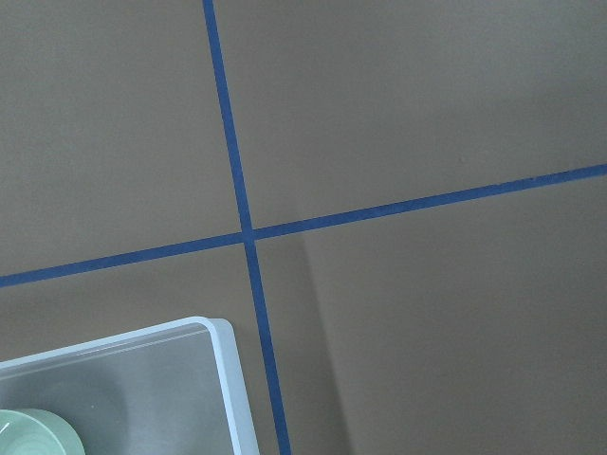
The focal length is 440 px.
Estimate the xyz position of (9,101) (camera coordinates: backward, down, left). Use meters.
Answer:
(-0.423, -0.124, 0.284)

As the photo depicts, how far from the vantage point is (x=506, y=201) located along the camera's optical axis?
0.40m

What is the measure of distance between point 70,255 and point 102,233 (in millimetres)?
35

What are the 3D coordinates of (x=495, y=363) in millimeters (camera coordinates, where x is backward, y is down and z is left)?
(-386, 117, -168)

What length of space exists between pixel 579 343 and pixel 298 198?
0.919 feet

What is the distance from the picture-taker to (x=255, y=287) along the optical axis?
398mm

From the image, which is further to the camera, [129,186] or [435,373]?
[129,186]

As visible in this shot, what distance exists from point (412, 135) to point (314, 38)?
0.435ft

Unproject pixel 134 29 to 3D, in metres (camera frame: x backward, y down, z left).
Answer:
(-0.429, -0.195, 0.165)

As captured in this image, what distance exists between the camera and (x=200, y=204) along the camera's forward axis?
16.04 inches

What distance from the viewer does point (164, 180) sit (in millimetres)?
411

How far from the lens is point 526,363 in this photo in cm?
38.5

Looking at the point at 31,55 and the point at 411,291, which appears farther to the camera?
the point at 31,55

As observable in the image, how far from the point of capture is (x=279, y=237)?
403mm

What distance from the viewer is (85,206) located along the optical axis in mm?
409

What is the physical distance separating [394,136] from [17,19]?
387 millimetres

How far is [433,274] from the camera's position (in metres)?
0.40

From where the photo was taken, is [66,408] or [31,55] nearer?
[66,408]

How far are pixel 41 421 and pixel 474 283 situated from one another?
1.264 ft

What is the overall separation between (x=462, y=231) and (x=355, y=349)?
14.3cm

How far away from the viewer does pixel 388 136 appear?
0.41 m
